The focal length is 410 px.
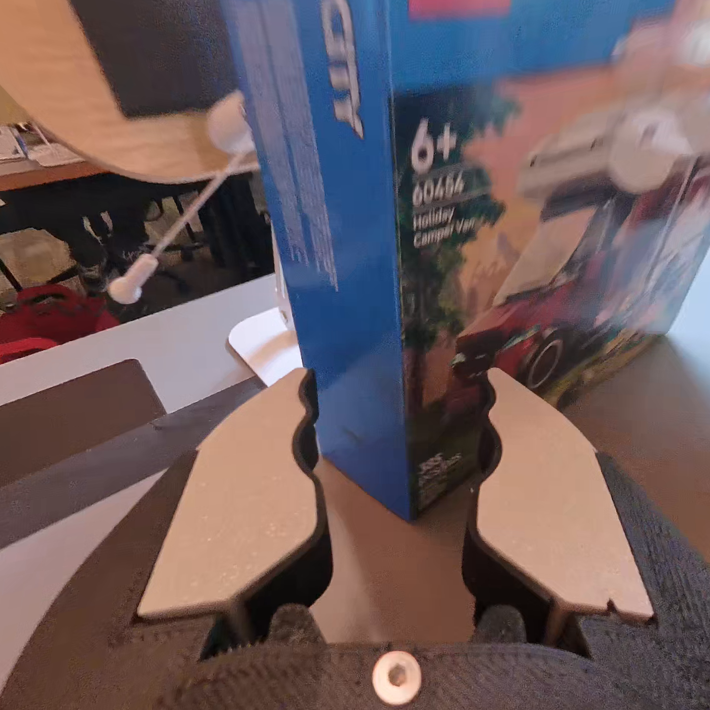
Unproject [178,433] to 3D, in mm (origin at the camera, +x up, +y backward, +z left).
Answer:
(-54, -270, 111)

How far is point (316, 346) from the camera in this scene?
0.587 ft

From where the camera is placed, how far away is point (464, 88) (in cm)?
10.3

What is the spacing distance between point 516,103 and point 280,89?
0.216ft

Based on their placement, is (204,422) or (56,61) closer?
(56,61)

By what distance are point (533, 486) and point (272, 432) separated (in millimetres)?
60

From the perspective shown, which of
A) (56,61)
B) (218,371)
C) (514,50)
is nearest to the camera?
(514,50)

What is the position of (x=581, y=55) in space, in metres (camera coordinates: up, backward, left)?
(0.083, -0.118, -0.064)

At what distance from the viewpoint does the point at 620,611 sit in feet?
0.173

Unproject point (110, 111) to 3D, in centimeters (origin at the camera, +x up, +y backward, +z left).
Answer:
(8.6, -17.1, 8.7)

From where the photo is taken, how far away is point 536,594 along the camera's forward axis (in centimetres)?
5.7

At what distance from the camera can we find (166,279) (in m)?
2.192

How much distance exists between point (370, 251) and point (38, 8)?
0.140m

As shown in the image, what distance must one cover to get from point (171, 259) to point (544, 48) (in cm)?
260.5

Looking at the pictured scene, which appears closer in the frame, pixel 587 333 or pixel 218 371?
pixel 587 333

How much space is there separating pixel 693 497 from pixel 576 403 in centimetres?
8.1

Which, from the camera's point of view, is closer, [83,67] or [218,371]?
[83,67]

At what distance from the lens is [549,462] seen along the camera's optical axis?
82 millimetres

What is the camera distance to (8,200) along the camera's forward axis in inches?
49.53

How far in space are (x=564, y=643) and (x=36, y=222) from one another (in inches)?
62.71

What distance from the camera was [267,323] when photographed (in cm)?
36.2

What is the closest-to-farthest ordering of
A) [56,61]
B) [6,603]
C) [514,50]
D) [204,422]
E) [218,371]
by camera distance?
1. [514,50]
2. [56,61]
3. [6,603]
4. [204,422]
5. [218,371]

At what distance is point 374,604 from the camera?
0.165 meters
